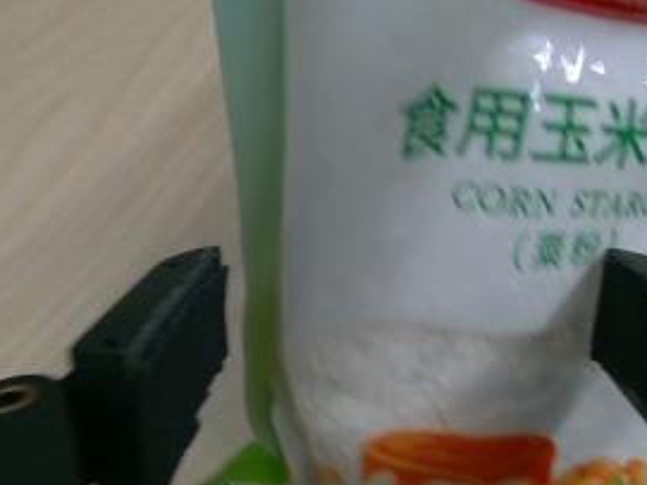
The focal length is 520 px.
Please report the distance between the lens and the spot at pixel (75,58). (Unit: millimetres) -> 244 millimetres
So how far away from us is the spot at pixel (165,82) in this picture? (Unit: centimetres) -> 23.8 centimetres
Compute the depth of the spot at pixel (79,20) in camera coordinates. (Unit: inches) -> 10.2 inches
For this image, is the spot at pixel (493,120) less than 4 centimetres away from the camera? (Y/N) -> N
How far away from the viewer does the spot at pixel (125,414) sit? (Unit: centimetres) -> 6.9 centimetres
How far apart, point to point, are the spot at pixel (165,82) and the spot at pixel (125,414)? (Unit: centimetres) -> 19.8 centimetres
